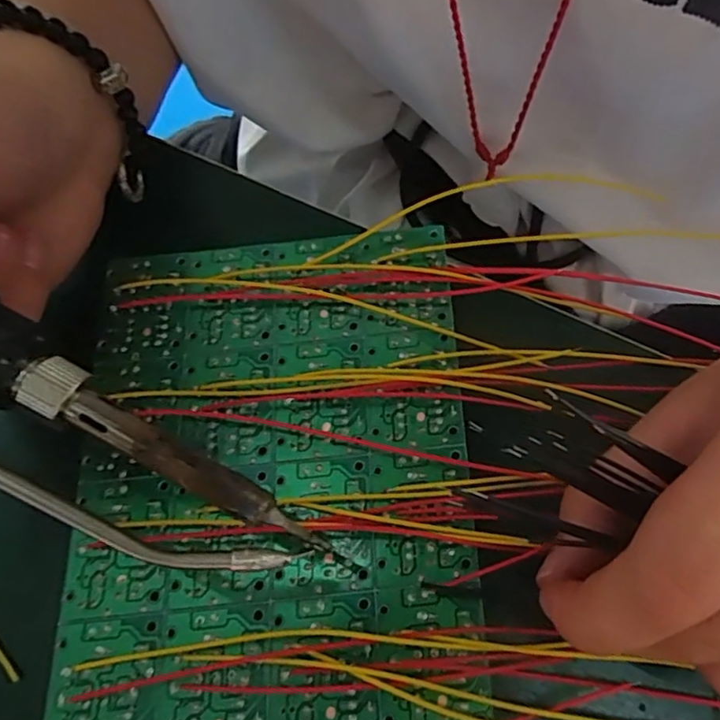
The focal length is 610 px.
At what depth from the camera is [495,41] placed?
0.203 m

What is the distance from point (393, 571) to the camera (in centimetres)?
14.9

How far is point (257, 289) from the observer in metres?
0.192

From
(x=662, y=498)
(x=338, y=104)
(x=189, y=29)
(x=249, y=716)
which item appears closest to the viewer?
(x=662, y=498)

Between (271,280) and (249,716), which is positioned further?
(271,280)

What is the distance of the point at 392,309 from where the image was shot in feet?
0.594

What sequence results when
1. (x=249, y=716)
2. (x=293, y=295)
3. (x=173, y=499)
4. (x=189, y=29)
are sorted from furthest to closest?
(x=189, y=29) → (x=293, y=295) → (x=173, y=499) → (x=249, y=716)

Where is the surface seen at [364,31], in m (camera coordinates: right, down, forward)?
(0.004, -0.114, 0.228)

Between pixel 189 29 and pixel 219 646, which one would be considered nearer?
pixel 219 646

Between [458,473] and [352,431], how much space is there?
3.1cm

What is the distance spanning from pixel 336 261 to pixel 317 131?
0.126m

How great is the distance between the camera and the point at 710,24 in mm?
166

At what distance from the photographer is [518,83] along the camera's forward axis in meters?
0.212

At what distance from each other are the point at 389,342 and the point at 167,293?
6.9 cm

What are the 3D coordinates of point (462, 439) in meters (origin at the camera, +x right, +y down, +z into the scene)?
(0.028, 0.022, 0.160)

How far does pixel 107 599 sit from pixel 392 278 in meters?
0.112

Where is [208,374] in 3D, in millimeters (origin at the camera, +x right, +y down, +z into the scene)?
(-41, 5, 183)

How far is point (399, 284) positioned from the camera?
18.3 cm

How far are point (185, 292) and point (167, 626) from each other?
94 mm

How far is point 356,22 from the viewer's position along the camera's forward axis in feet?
0.743

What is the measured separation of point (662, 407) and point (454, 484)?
0.183ft

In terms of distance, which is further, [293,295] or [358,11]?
[358,11]

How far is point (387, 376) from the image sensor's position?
17.2cm
